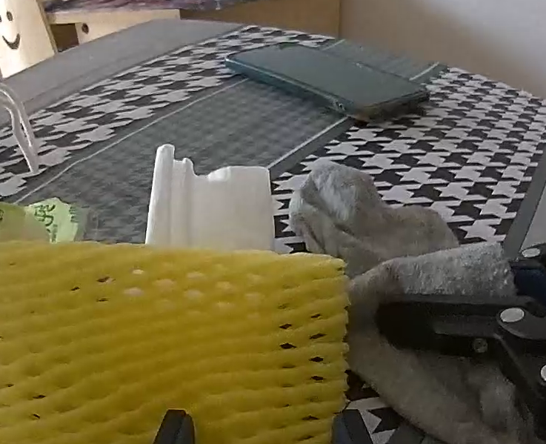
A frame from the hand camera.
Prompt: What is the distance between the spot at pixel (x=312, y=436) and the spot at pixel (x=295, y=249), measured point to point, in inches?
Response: 3.5

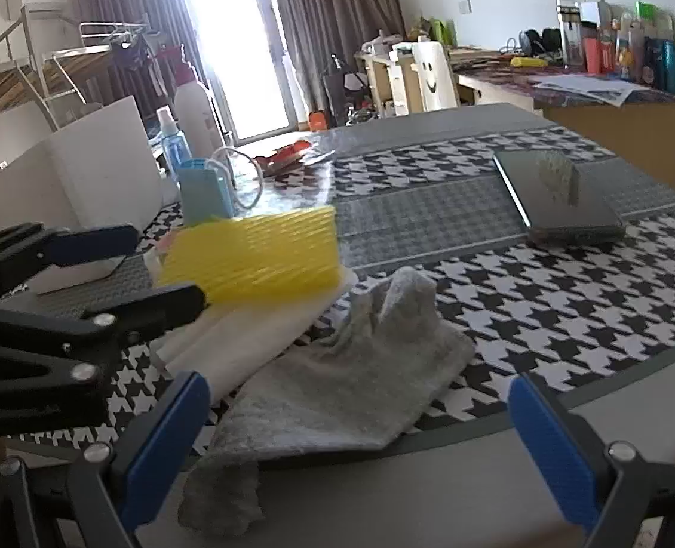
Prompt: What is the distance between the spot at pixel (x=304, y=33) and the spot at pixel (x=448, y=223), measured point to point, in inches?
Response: 145.1

